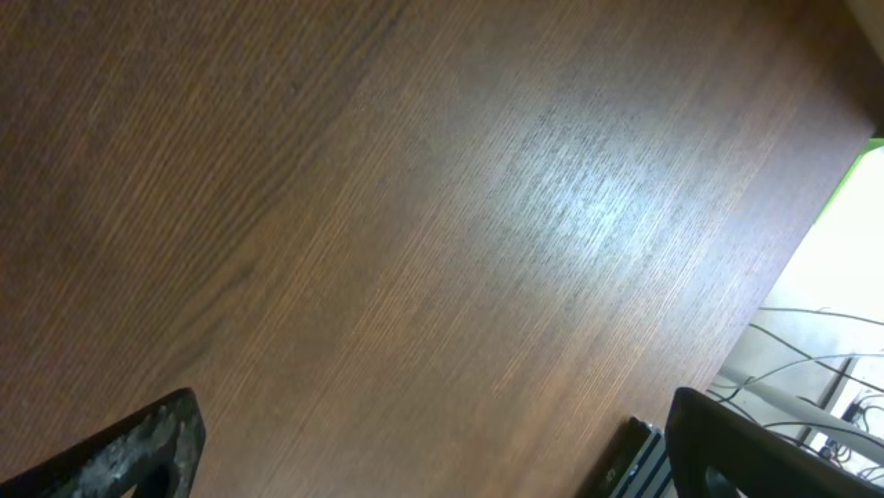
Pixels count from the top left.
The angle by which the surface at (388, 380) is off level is 0 degrees.
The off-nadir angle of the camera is 24 degrees.
